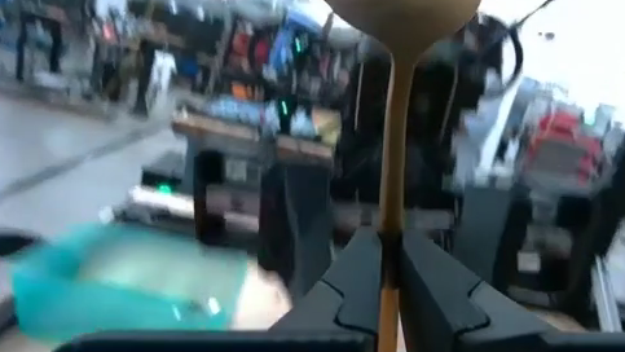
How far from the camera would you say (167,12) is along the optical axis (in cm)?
435.5

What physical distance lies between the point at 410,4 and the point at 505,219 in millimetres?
123

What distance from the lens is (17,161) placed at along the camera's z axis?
3.04m

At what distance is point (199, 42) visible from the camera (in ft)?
14.19

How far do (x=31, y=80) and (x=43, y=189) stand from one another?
2.68 metres

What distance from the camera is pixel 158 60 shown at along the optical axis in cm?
449.5

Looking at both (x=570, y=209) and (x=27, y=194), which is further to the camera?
(x=27, y=194)

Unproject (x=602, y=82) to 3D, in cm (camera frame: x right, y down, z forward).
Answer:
(249.5, -80.9, 335.6)

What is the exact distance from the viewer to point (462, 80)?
0.636ft

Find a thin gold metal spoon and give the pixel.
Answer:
[394,95]

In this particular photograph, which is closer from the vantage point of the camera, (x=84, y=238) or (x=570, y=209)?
(x=570, y=209)

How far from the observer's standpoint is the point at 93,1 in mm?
4528

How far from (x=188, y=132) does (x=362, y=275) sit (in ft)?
5.16

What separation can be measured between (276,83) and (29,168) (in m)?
1.73

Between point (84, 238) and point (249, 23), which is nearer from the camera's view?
point (84, 238)

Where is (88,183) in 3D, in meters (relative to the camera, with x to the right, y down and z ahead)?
(-1.486, 0.048, 2.948)

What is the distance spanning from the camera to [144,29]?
4465mm

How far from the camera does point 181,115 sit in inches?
66.38
